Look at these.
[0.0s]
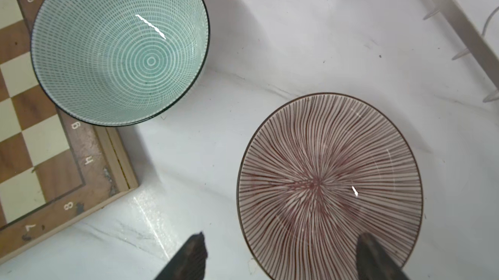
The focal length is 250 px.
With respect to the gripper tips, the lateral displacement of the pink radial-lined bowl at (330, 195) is 4.3cm to the right.
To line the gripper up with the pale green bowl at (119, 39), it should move 12.8cm to the left and 3.6cm up.
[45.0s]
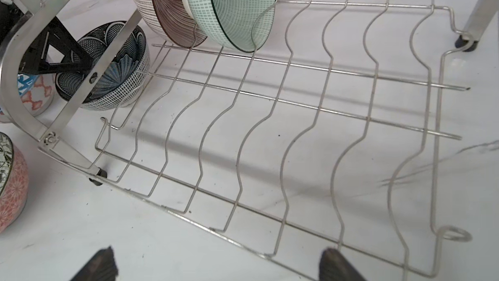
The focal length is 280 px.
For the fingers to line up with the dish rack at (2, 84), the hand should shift 14.9cm to the left.
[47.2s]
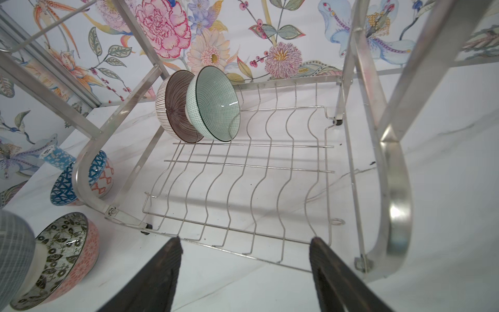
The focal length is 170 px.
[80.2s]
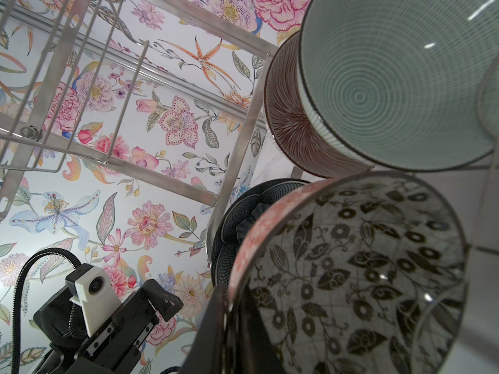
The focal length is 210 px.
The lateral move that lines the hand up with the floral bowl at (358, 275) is 8.1cm to the right.
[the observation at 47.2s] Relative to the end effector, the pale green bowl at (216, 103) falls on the left.
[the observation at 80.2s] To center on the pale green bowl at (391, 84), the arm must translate right.
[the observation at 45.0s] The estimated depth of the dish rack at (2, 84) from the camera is 20.2cm.
